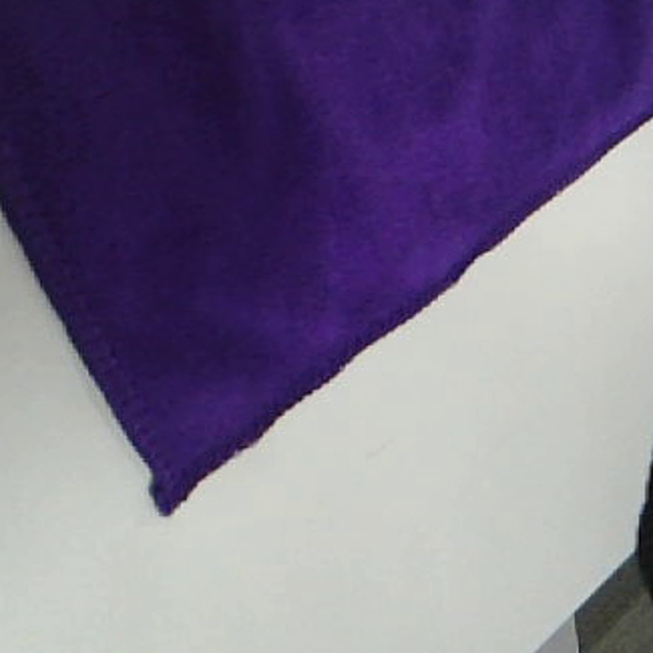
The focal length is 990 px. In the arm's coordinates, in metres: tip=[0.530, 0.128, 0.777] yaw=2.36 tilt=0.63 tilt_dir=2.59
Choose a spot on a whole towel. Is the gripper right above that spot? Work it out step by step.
Whole towel: at (268, 53)
Where the gripper would land: (58, 363)
Offset right in the picture ≈ 0.043 m
Offset up in the picture ≈ 0.050 m
Picture right, in the arm's axes = (cos(yaw), sin(yaw)) = (cos(2.36), sin(2.36)) = (-0.710, 0.704)
Picture up, in the arm's axes = (-sin(yaw), cos(yaw)) = (-0.704, -0.710)
Move = offset right × picture right + offset up × picture up = 0.043 × (-0.710, 0.704) + 0.050 × (-0.704, -0.710) = (-0.066, -0.005) m
Goal = tip + move = (0.530, 0.128) + (-0.066, -0.005) = (0.464, 0.123) m
Distance to move = √((-0.066)² + (-0.005)²) = 0.066 m
Lined up (within 0.02 m)? 0.066 ≥ 0.02, so no
